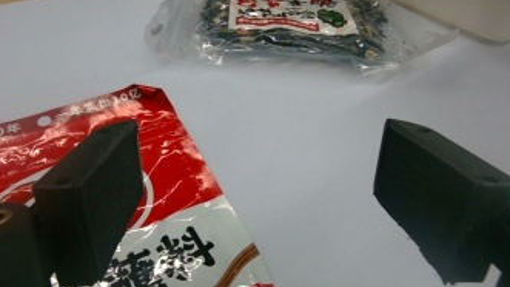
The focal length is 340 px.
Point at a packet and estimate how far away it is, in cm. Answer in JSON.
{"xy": [233, 20], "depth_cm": 31.2}
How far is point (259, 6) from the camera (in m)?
0.33
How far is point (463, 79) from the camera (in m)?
0.31
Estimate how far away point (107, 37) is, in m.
0.32
